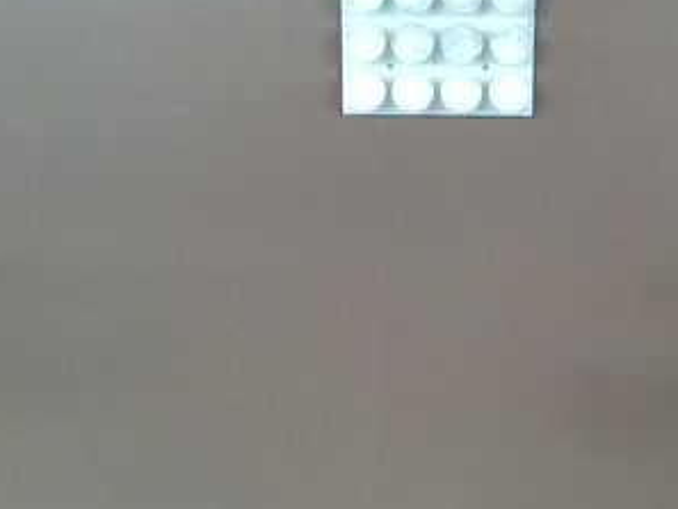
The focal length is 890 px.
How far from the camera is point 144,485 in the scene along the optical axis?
0.687 metres

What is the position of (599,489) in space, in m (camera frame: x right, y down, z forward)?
(0.191, 0.174, 0.635)

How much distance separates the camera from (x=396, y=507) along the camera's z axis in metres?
0.662

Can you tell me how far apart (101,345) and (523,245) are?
1.021 feet

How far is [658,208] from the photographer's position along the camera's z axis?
0.583 m

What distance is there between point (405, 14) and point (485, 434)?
0.991ft

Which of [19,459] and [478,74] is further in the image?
[19,459]

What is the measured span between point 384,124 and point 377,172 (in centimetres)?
3.3

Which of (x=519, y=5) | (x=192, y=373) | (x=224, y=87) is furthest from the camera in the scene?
(x=192, y=373)

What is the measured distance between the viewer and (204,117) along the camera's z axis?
618 millimetres

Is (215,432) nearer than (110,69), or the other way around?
(110,69)

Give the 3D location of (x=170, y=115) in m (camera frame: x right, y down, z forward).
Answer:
(-0.113, -0.095, 0.621)

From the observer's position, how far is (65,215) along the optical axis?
2.127 feet

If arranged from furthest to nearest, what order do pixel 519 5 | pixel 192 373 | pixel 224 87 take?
pixel 192 373 > pixel 224 87 > pixel 519 5

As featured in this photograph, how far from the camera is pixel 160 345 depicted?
2.166 feet

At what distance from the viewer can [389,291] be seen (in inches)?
24.62

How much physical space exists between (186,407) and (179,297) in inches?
3.26

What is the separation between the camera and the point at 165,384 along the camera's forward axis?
0.666 meters

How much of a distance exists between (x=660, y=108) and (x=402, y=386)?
26.6cm

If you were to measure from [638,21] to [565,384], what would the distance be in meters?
0.258

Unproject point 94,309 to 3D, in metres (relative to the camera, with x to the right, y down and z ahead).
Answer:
(-0.171, 0.039, 0.661)

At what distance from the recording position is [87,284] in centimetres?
65.7
